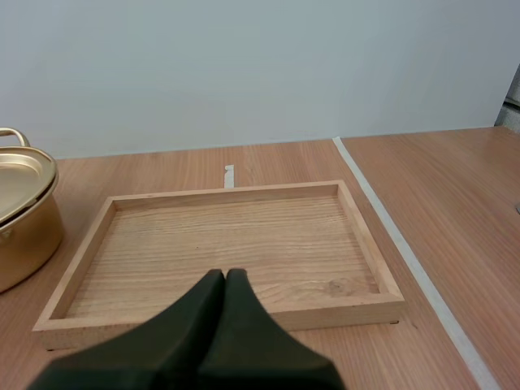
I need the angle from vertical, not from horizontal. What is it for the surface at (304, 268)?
about 90°

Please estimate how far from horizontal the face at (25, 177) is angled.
about 5°

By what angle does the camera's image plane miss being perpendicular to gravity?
about 55°

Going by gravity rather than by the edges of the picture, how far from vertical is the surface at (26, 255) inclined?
about 11°

